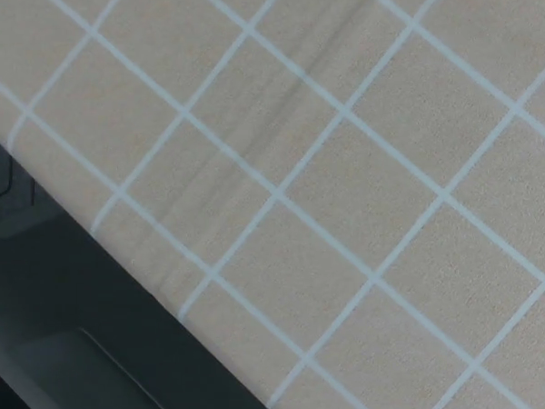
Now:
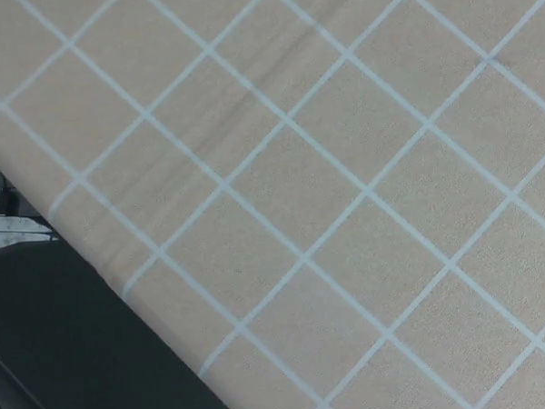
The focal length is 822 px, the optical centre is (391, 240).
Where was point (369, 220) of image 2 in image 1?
[447, 230]
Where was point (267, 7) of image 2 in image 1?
out of view
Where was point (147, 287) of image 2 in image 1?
[203, 314]
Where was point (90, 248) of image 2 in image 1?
[137, 270]
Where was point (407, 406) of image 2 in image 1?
out of view
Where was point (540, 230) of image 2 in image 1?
out of view
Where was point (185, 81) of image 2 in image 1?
[225, 70]
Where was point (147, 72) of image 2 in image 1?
[181, 61]
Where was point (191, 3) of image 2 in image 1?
out of view
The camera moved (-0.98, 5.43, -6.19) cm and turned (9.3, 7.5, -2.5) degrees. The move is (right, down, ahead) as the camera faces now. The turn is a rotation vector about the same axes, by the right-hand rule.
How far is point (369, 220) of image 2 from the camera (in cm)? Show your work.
In image 1: (447, 230)
Lens distortion: small
With the camera's turn undone = (447, 230) rotated by (-9.3, -7.5, 2.5) degrees = (337, 365)
Parallax in y = 365 - 220 = 145 px
Pixels from centre = 365 - 240 = 125 px
Depth = (focal length * move down - pixels from centre * move ahead) / parallax = (822 * 5.43 - 125 * (-6.19)) / 145 = (4463.46 - (-773.75)) / 145 = 5237.21 / 145 = 36.1 cm
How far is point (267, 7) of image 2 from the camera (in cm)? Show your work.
In image 1: out of view, so can't triangulate
Depth: about 37.5 cm
